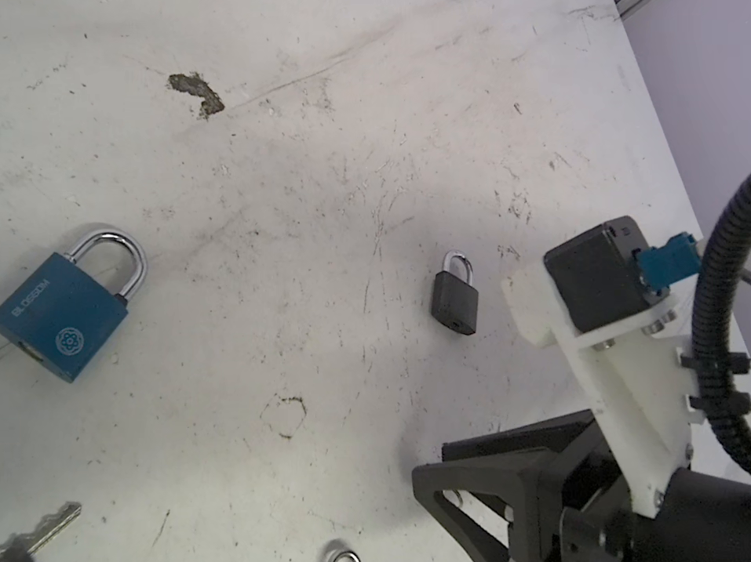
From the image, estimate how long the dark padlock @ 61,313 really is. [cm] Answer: 6.7 cm.
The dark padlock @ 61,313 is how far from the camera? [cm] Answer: 20.7 cm.
